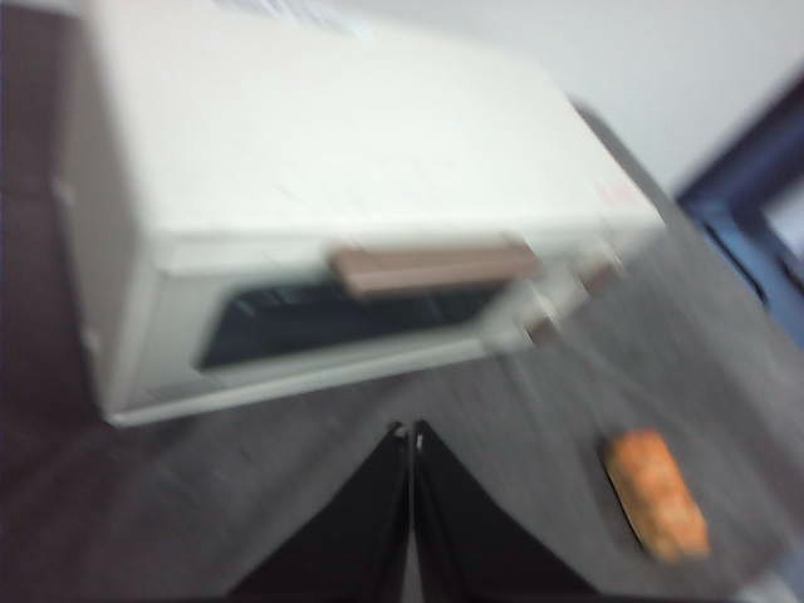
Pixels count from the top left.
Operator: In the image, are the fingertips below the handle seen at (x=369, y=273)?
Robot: yes
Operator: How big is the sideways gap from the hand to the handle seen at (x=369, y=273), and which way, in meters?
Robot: 0.021 meters to the left
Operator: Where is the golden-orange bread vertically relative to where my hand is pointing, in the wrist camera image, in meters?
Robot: 0.260 meters down
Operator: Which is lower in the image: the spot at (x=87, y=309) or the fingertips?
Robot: the fingertips
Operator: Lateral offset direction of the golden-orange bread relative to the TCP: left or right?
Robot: right
